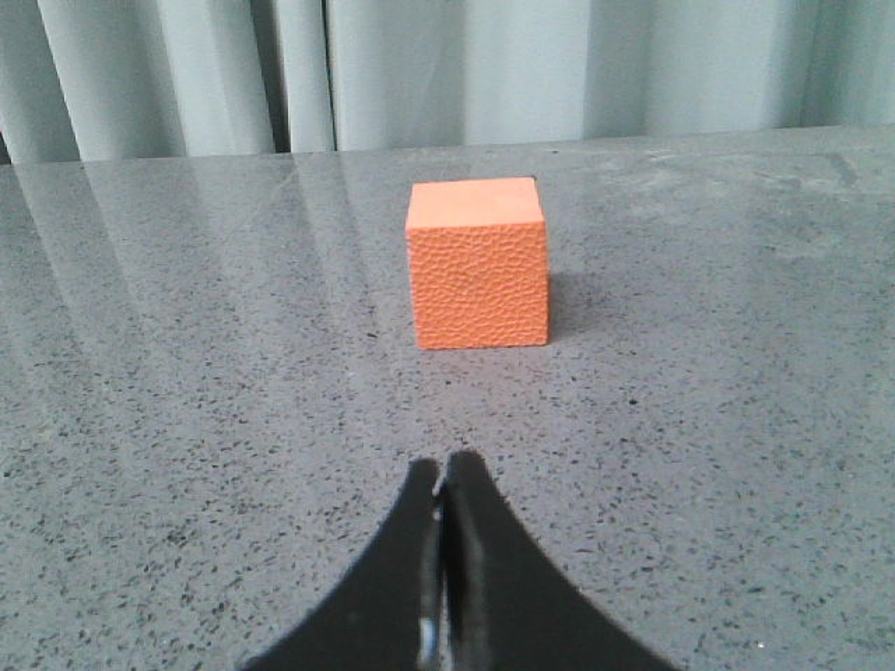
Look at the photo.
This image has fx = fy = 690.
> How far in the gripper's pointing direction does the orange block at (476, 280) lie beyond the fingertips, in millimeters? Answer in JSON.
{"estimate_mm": 185}
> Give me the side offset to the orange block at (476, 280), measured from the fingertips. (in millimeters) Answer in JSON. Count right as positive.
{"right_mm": 10}
